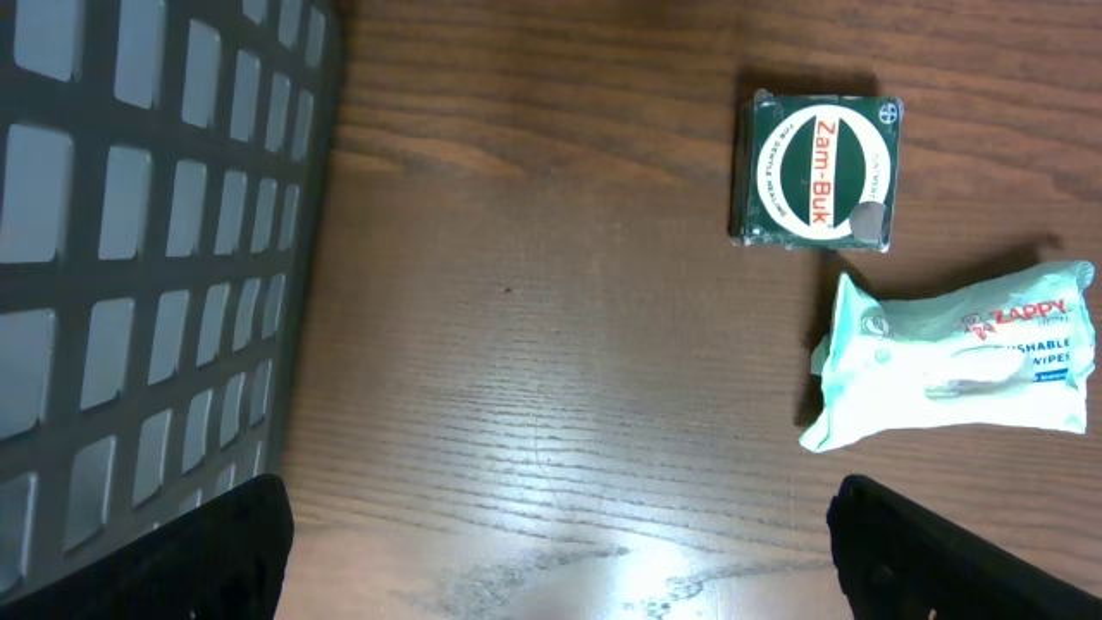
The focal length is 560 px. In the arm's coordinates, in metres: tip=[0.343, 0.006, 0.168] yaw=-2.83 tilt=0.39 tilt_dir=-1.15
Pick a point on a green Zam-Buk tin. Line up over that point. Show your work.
Green Zam-Buk tin: at (817, 143)
Spot straight below the gripper: (569, 355)
Error right in the picture ≈ 0.103 m
Error up in the picture ≈ 0.095 m
Picture right, in the arm's axes = (cos(yaw), sin(yaw)) = (cos(-2.83), sin(-2.83)) = (-0.952, -0.307)
Picture up, in the arm's axes = (-sin(yaw), cos(yaw)) = (0.307, -0.952)
Move = error right × picture right + error up × picture up = 0.103 × (-0.952, -0.307) + 0.095 × (0.307, -0.952) = (-0.069, -0.122) m
New position = tip + move = (0.343, 0.006) + (-0.069, -0.122) = (0.274, -0.116) m
Length of the move = √((-0.069)² + (-0.122)²) = 0.140 m
Lined up to begin with (within 0.02 m)? 0.140 ≥ 0.02, so no
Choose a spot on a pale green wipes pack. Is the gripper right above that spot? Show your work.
Pale green wipes pack: at (973, 355)
Spot straight below the gripper: (569, 355)
Error right in the picture ≈ 0.166 m
Error up in the picture ≈ 0.009 m
Picture right, in the arm's axes = (cos(yaw), sin(yaw)) = (cos(-2.83), sin(-2.83)) = (-0.952, -0.307)
Picture up, in the arm's axes = (-sin(yaw), cos(yaw)) = (0.307, -0.952)
Move = error right × picture right + error up × picture up = 0.166 × (-0.952, -0.307) + 0.009 × (0.307, -0.952) = (-0.155, -0.060) m
New position = tip + move = (0.343, 0.006) + (-0.155, -0.060) = (0.188, -0.054) m
Length of the move = √((-0.155)² + (-0.060)²) = 0.166 m
Lined up (within 0.02 m)? 0.166 ≥ 0.02, so no
